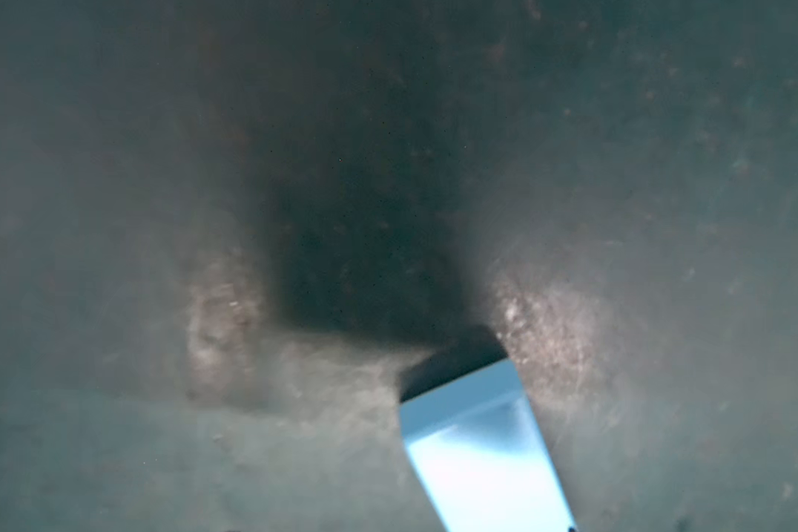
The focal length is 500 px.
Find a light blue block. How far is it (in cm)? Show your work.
Pixel: (472, 437)
Endpoints: (436, 510), (552, 465)
Apparent size = √((552 − 436)² + (510 − 465)²) = 124 px
Real size ≈ 2.7 cm
Depth = focal length × real size / apparent size = 500 × 2.7 / 124 = 10.9 cm
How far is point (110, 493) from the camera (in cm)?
12.1
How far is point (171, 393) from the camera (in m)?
0.112
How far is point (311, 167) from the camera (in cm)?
9.6
